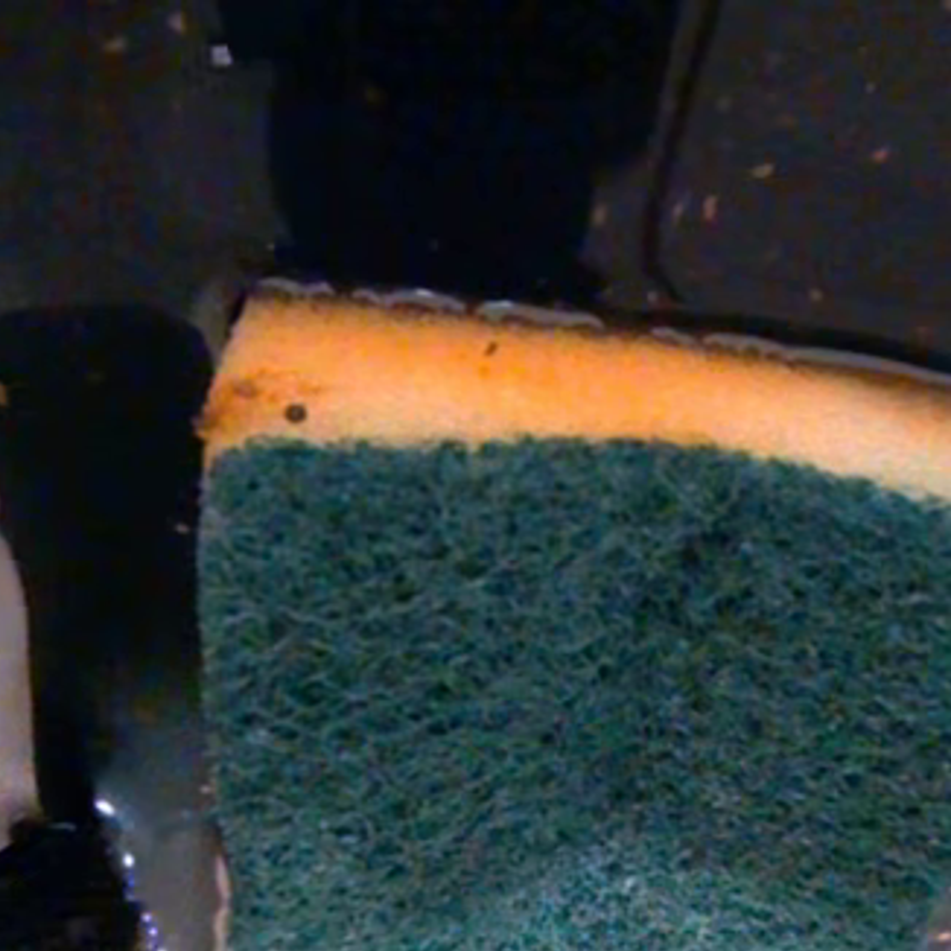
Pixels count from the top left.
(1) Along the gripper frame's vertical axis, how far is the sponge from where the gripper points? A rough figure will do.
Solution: Up 4 cm
